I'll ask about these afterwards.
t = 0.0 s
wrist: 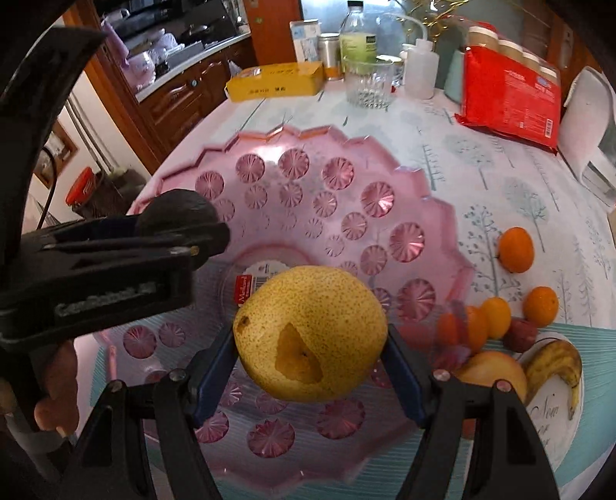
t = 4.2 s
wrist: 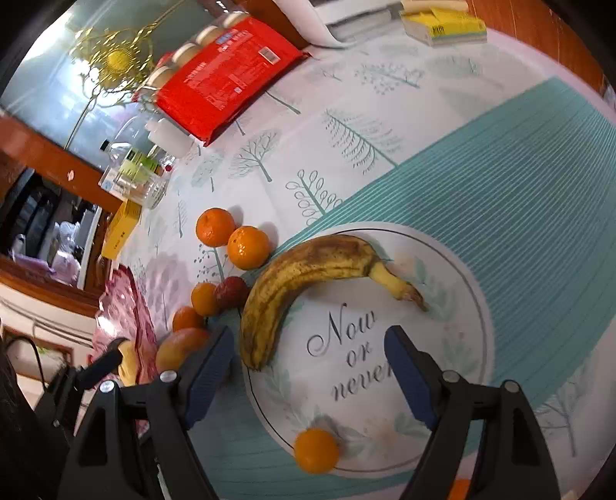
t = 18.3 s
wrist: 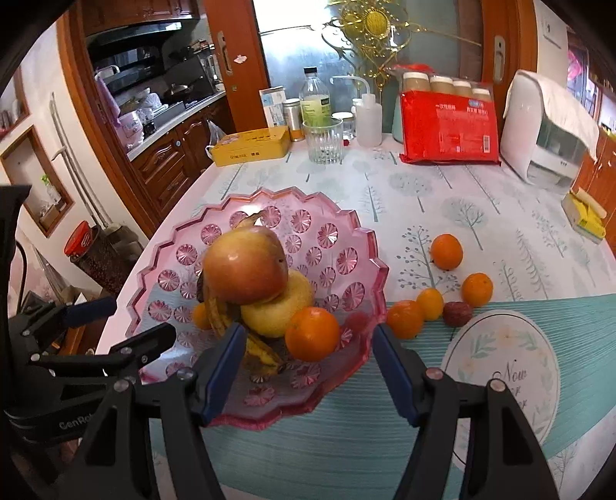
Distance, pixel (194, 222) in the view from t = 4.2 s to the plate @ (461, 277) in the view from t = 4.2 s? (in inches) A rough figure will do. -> 13 in
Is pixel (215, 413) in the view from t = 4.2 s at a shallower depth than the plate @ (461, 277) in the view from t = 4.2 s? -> no
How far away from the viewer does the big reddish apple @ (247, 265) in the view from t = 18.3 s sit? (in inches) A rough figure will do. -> 6 in
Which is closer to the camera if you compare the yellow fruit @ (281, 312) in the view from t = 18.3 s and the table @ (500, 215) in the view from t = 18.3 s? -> the yellow fruit
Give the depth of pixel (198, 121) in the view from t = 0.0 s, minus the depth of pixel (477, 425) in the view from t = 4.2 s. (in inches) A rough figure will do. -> 40 in
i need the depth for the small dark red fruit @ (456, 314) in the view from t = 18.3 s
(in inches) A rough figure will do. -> 8 in
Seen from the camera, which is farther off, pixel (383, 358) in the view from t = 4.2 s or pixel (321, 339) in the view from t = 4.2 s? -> pixel (321, 339) in the view from t = 4.2 s
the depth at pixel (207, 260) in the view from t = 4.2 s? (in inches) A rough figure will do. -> 11 in
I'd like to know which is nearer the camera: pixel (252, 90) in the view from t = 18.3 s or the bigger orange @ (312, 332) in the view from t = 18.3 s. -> the bigger orange @ (312, 332) in the view from t = 18.3 s
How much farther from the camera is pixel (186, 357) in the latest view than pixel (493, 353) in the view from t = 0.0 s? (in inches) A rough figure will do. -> 4 in
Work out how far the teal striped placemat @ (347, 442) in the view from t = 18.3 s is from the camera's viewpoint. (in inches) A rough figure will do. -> 7 in
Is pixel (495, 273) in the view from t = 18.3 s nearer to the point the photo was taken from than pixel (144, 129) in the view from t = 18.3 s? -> yes
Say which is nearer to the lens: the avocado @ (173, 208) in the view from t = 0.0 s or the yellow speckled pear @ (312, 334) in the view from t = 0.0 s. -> the yellow speckled pear
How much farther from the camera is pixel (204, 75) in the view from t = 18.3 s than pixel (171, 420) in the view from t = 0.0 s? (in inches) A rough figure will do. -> 48 in
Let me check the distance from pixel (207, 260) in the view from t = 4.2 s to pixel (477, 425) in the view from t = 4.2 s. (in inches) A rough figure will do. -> 12 in
